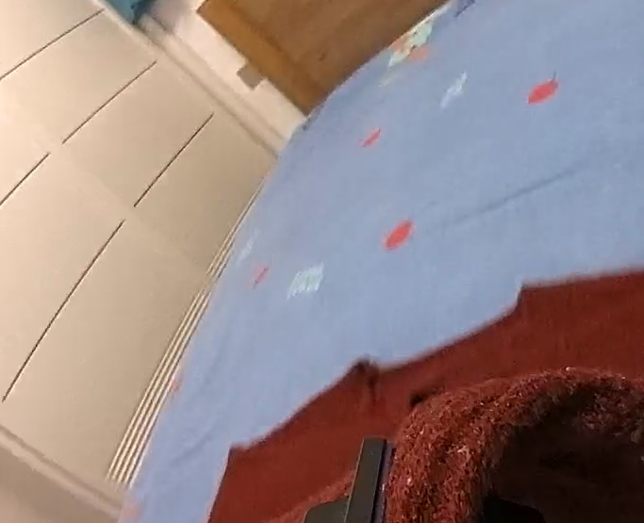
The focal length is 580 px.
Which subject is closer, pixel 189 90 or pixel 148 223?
pixel 148 223

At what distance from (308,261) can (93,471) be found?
0.800 metres

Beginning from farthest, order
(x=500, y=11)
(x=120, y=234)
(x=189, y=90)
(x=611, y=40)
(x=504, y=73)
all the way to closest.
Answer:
(x=189, y=90) → (x=120, y=234) → (x=500, y=11) → (x=504, y=73) → (x=611, y=40)

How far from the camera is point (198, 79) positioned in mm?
2084

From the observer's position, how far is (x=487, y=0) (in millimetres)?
1217

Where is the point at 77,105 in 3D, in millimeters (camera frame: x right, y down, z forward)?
(-775, -486, 1670)

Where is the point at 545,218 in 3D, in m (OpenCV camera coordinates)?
(0.196, -0.040, 0.489)

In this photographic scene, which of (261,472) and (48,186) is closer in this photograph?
(261,472)

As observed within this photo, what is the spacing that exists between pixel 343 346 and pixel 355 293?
8.4 cm

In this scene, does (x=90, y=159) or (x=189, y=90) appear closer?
(x=90, y=159)

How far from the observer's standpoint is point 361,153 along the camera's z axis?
1061 mm

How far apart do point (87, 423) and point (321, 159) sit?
2.692ft

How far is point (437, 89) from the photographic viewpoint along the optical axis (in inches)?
39.21

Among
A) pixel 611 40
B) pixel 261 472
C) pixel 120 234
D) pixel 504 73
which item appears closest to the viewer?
pixel 261 472

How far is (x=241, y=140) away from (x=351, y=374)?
170.9 cm

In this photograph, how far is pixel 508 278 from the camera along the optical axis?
471 mm

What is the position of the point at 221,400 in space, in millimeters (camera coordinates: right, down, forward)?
(-146, 192, 803)

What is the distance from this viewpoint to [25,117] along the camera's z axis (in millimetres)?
1517

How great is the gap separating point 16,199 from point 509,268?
4.464 ft

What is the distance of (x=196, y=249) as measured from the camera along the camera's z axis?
1.750 meters

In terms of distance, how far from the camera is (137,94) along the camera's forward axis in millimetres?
1857

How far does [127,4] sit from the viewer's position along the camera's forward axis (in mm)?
1843

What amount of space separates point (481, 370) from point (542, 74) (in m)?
0.483
